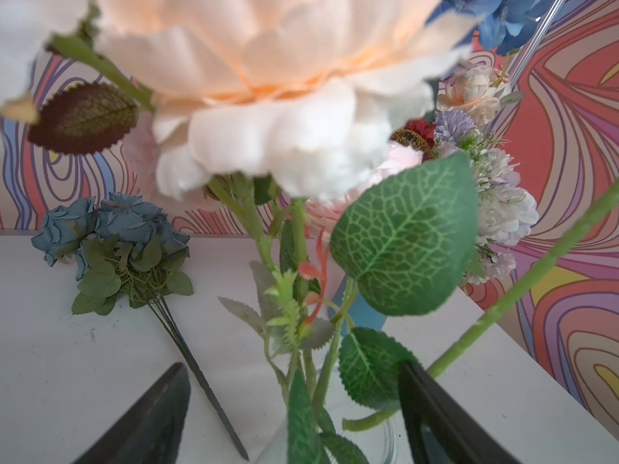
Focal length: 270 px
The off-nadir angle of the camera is 60 degrees.
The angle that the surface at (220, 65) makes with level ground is 87 degrees.
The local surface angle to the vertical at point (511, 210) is 38 degrees.
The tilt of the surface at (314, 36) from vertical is 1 degree.
